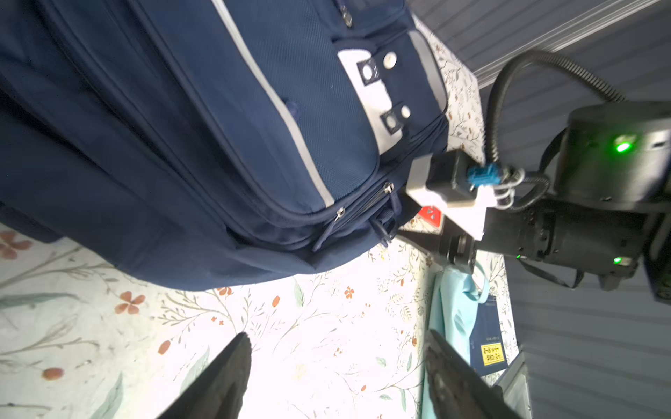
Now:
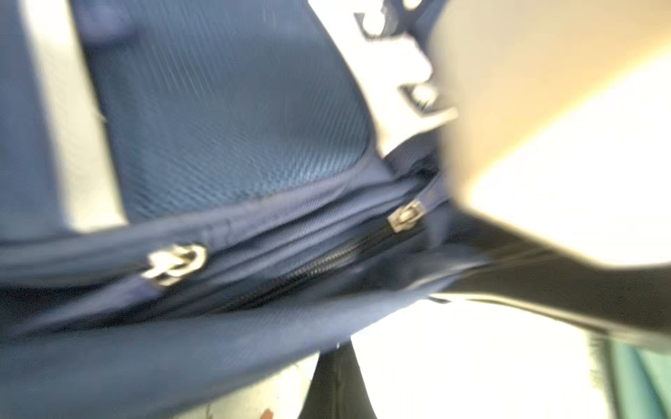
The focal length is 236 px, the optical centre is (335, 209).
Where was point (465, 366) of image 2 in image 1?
[370, 294]
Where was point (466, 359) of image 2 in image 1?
[372, 291]
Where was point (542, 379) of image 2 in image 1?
[402, 307]
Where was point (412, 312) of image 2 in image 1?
[352, 262]
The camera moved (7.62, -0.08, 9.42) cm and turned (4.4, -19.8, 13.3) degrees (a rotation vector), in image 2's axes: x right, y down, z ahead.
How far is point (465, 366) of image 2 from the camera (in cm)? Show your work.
Match in image 1: (370, 294)
Lens distortion: small, but non-square pixels can throw off triangulation
Estimated depth ≈ 15.5 cm
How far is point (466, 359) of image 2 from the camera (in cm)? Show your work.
Match in image 1: (372, 291)
Lens distortion: small, but non-square pixels can throw off triangulation
Estimated depth ≈ 15.7 cm
